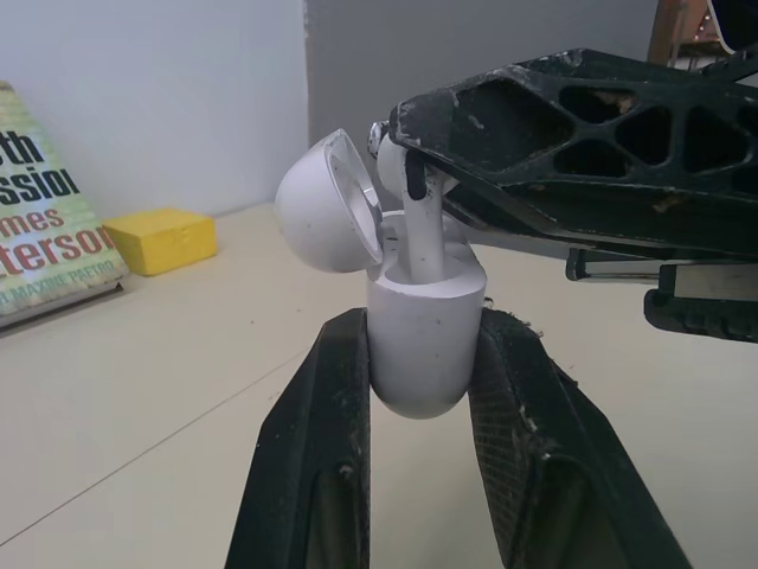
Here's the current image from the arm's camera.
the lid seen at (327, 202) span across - 1.8 centimeters
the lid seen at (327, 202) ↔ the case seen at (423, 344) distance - 2.8 centimeters
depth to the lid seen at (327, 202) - 7.2 centimeters
